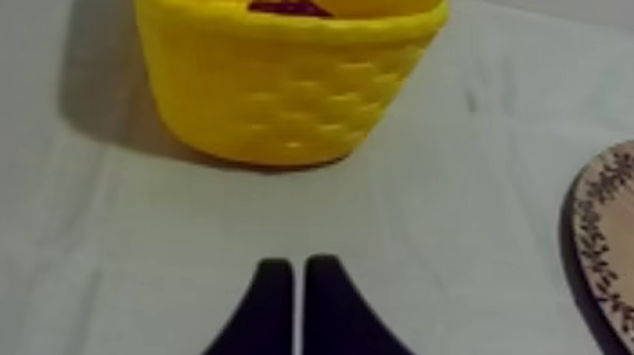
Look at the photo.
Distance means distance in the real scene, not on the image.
The segment joining the spot at (26,36) and the spot at (579,161) has a length of 17.4in.
The segment joining the spot at (618,269) and the spot at (485,83) has a length of 8.6in.
The segment joining the spot at (580,2) and the spot at (105,217) has a length of 22.8in.
As far as I can tell, the spot at (105,217) is 14.9in from the camera.
